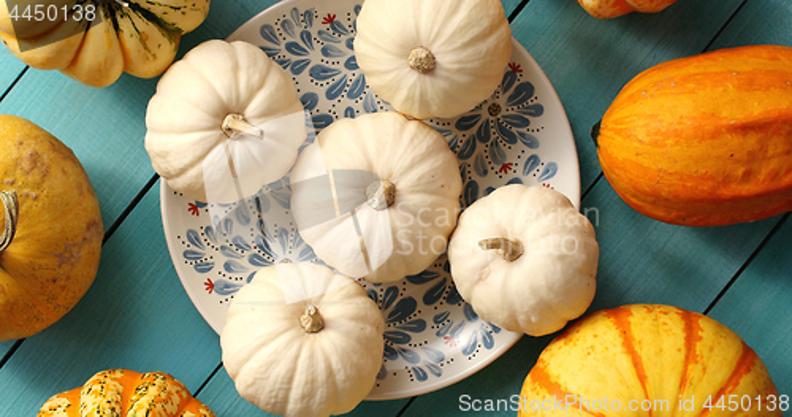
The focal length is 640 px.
Does the width of the white pumpkin at 377,195 exceed 120 mm? (Y/N) -> N
